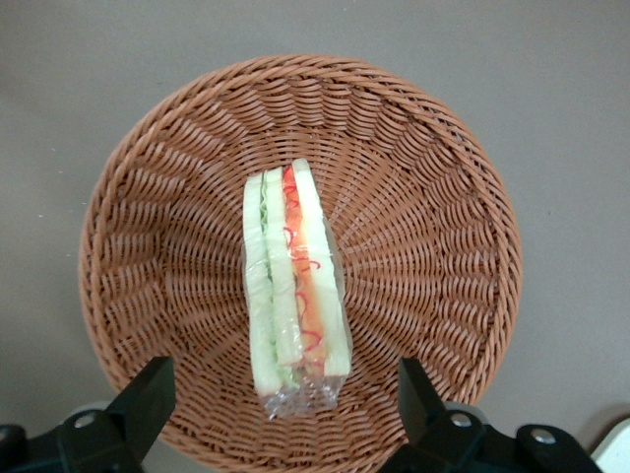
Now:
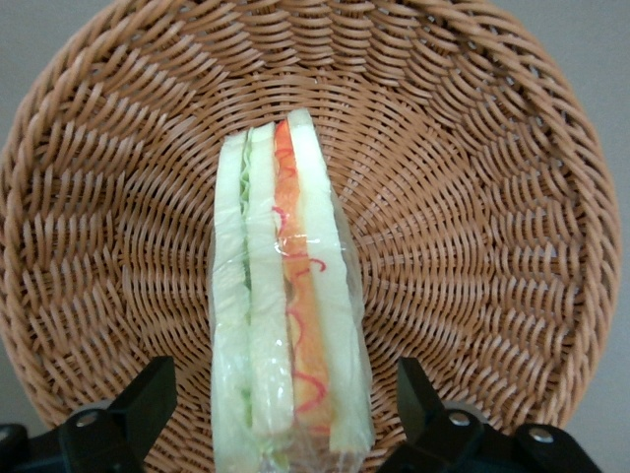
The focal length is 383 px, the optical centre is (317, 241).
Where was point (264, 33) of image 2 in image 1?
[275, 107]
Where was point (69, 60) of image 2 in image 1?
[144, 128]
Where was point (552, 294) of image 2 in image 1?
[481, 287]
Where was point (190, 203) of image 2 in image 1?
[219, 224]
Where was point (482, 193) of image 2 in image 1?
[433, 216]
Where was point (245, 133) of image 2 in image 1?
[261, 175]
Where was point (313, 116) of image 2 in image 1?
[309, 162]
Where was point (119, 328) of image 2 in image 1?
[163, 319]
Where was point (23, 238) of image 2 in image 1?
[103, 251]
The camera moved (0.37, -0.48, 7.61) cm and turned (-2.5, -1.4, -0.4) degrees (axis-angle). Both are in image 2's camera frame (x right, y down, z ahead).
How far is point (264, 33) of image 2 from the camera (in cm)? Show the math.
Match in image 1: (275, 107)
Lens distortion: small
Corrected for the turn = (275, 107) rotated by (2.5, 1.4, 0.4) degrees = (285, 88)
Shift in y = 88 - 33 = 55 px
Pixels from centre = 88 - 241 = -153 px
Depth = (focal length × move down - pixels from centre × move ahead) / shift = (383 × (-0.48) - (-153) × 7.61) / 55 = (-183.84 - (-1164.33)) / 55 = 980.49 / 55 = 17.8 cm
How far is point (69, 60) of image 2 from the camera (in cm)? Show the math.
Match in image 1: (144, 128)
Lens distortion: small
Corrected for the turn = (144, 128) rotated by (2.5, 1.4, 0.4) degrees = (154, 110)
Shift in x = 154 - 69 = 85 px
Pixels from centre = 154 - 317 = -163 px
Depth = (focal length × move right - pixels from centre × move ahead) / shift = (383 × 0.37 - (-163) × 7.61) / 85 = (141.71 - (-1240.43)) / 85 = 1382.14 / 85 = 16.3 cm
